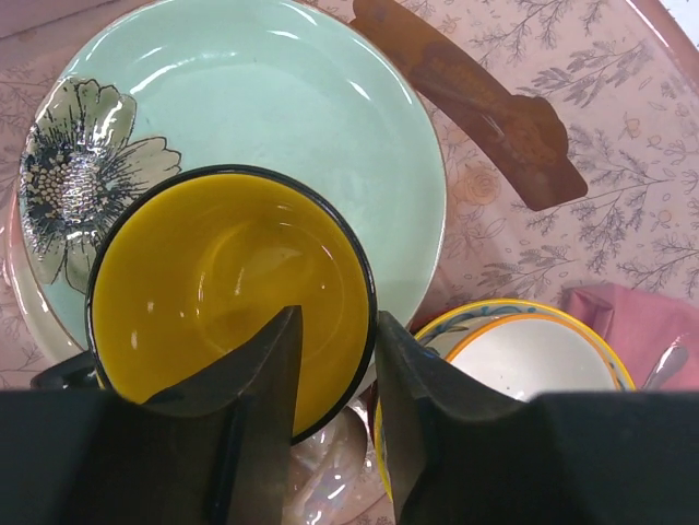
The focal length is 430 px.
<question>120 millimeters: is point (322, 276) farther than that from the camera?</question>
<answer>Yep.</answer>
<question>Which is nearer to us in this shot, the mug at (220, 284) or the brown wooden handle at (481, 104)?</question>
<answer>The mug.</answer>
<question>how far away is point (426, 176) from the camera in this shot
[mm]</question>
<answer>206 millimeters.</answer>
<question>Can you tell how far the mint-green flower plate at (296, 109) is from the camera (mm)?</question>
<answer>207 millimeters.</answer>
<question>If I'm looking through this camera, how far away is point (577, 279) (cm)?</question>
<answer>30.0 centimeters.</answer>
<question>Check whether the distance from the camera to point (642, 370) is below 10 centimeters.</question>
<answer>Nope.</answer>
